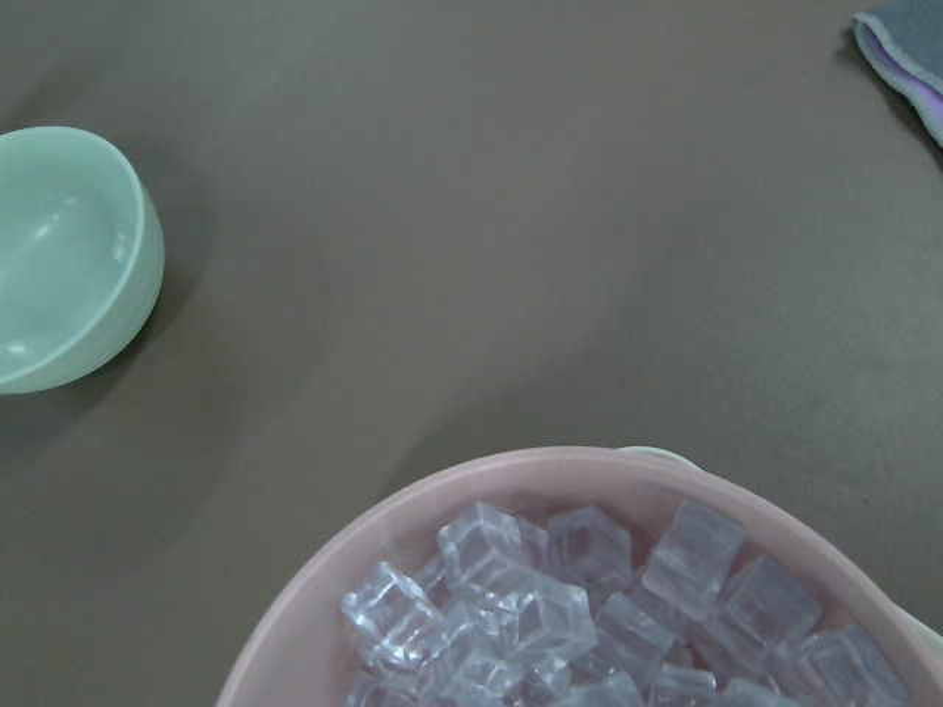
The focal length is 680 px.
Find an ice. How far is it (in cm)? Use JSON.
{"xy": [685, 573], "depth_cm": 20.1}
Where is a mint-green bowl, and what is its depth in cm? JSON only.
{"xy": [80, 229], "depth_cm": 35.9}
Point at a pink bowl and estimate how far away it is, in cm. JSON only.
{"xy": [299, 654], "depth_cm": 20.5}
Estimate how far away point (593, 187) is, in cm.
34.1
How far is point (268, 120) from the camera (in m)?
0.386
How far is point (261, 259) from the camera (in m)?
0.353
